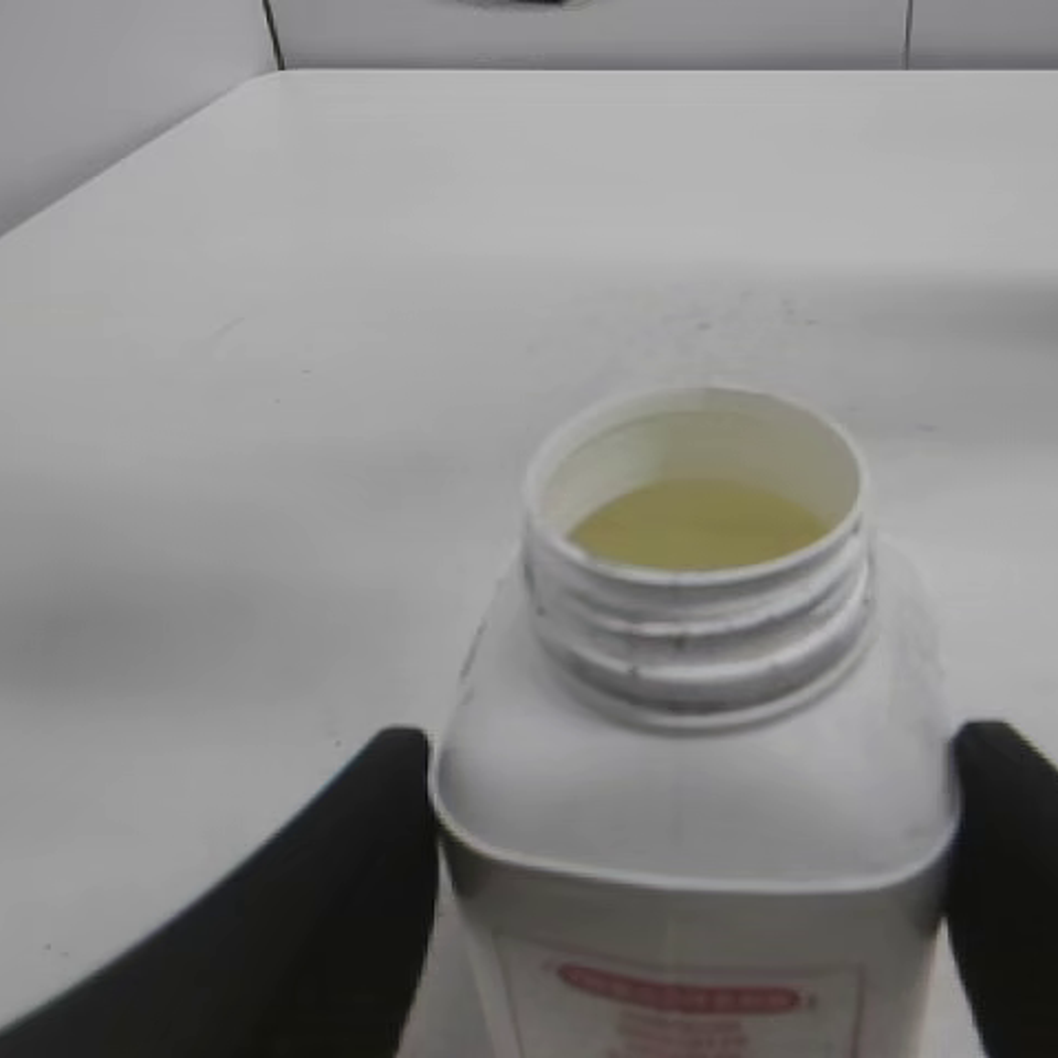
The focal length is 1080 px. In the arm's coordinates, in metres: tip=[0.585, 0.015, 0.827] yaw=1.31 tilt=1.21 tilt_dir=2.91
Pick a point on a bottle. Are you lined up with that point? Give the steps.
Bottle: pixel (695, 792)
Spot straight below the gripper: (692, 813)
Gap right in the picture ≈ 0.001 m
Gap up in the picture ≈ -0.009 m
Picture right, in the arm's axes = (cos(yaw), sin(yaw)) = (cos(1.31), sin(1.31)) = (0.258, 0.966)
Picture up, in the arm's axes = (-sin(yaw), cos(yaw)) = (-0.966, 0.258)
Move = gap right · picture right + gap up · picture up = 0.001 · (0.258, 0.966) + (-0.009) · (-0.966, 0.258) = (0.009, -0.001) m
Target = tip + move = (0.585, 0.015) + (0.009, -0.001) = (0.594, 0.014) m
Distance to move = √(0.009² + (-0.001)²) = 0.009 m
Lined up (within 0.02 m)? 0.009 < 0.02, so yes
